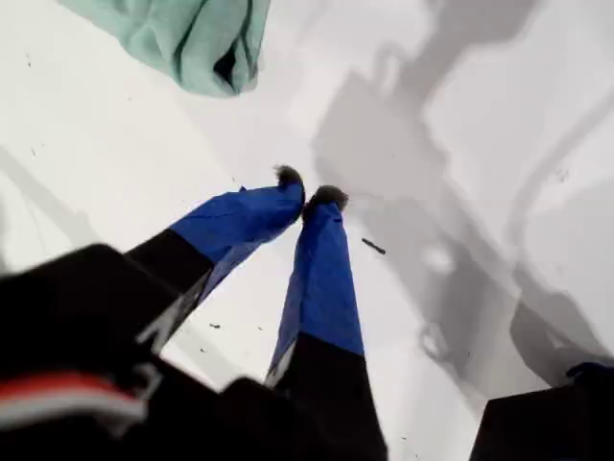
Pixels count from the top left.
point 259,331 depth - 12.9 in.
range to point 176,181 - 13.2 in.
point 176,181–point 478,412 distance - 9.5 in.
point 502,357 range from camera - 9.5 in.
point 478,412 depth value - 10.0 in.
distance from camera to point 494,152 - 8.6 in.
